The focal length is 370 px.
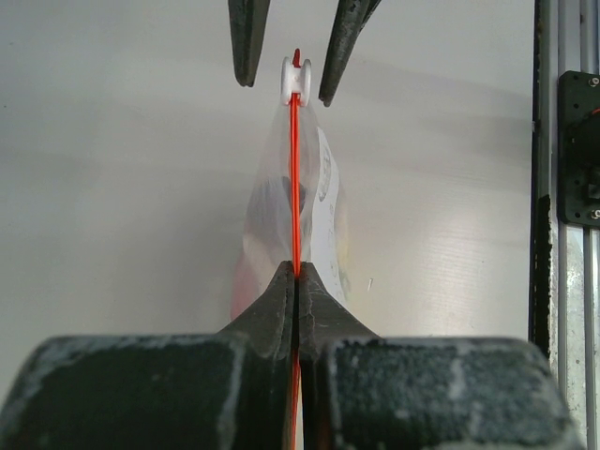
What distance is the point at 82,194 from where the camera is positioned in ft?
1.326

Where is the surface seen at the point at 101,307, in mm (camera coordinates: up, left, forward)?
(-86, 210, 379)

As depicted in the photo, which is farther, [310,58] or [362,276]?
[310,58]

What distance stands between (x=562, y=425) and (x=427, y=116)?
18.06 inches

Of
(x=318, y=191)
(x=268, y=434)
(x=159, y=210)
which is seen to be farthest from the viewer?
(x=159, y=210)

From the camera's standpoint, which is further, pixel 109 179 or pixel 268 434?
pixel 109 179

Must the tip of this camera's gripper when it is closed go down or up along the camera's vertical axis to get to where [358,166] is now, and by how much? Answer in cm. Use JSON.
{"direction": "up", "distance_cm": 8.8}

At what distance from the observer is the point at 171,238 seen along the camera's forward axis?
1.304 ft

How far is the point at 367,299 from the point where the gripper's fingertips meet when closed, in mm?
260

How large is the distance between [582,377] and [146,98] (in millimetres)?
577

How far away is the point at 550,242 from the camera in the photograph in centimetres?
41.4

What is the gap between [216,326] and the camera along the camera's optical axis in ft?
1.243

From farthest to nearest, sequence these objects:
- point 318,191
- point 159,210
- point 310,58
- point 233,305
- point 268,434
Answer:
point 310,58 > point 159,210 > point 233,305 > point 318,191 > point 268,434

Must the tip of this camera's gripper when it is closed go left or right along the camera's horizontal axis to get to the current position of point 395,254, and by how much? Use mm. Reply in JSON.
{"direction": "right", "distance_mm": 104}

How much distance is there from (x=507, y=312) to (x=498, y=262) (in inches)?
2.19

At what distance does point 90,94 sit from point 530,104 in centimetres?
54.0

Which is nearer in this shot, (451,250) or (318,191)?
(318,191)

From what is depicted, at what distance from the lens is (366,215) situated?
16.23 inches

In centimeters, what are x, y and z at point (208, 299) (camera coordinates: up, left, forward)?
(-7.8, 9.9, 38.5)

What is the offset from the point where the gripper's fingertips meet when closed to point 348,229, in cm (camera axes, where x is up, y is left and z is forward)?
(1.5, -5.3, 25.8)

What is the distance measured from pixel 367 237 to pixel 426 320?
0.353ft

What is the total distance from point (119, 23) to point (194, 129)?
178 millimetres

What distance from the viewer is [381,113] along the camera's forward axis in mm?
441

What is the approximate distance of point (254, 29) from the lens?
0.114 m

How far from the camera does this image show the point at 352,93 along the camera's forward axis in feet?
1.463

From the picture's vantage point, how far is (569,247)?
0.414 meters

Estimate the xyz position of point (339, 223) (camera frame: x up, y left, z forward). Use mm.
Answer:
(2, -41, 407)
